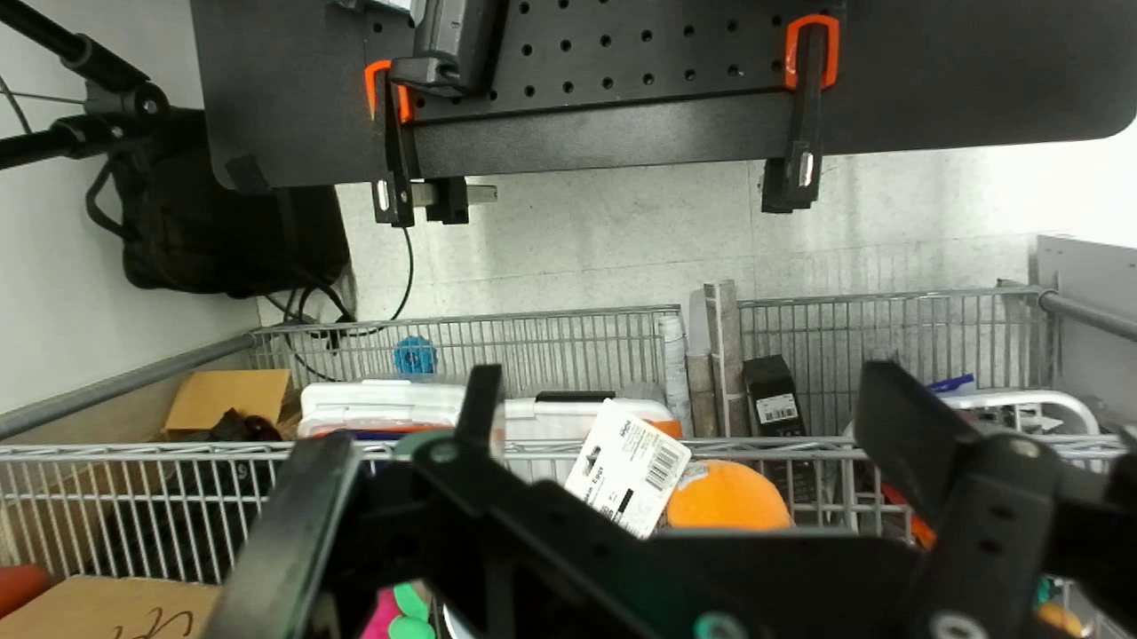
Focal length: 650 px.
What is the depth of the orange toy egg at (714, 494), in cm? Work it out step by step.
Actual size ≈ 7.4 cm
Edges: (673, 493), (781, 497)
Apparent size = √((781 − 673)² + (497 − 493)²) = 108 px
Depth = focal length × actual size ÷ apparent size = 650 × 7.4 ÷ 108 = 44.5 cm
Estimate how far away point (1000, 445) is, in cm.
11.6
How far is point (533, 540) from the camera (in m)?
0.08
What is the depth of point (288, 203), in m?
1.12
